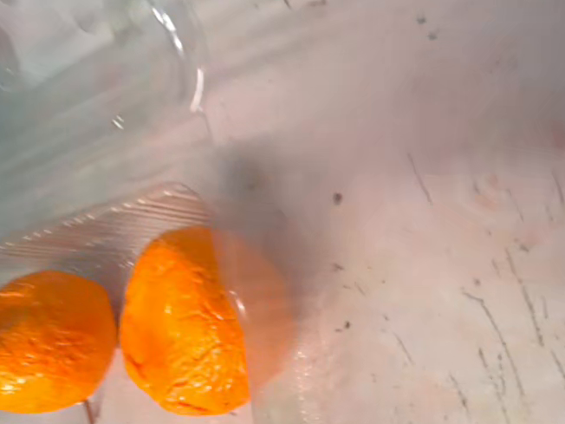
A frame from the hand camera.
Input: Is the oranges at [40, 341] further back in the scene than the surface at [202, 268]? Answer yes or no.
Output: yes
Input: the surface at [327, 309] or the surface at [543, 208] nearer to camera
Output: surface at [543, 208]
Input: Is the surface at [477, 261] more remote from the camera than the surface at [271, 91]? Answer yes or no.
Output: no
Input: Camera-to-surface at [487, 153] range, in cm? No need to be exact.
Output: 17
Input: How far does the camera sit from the surface at [360, 173], in cm? No need to be exact.
Output: 19
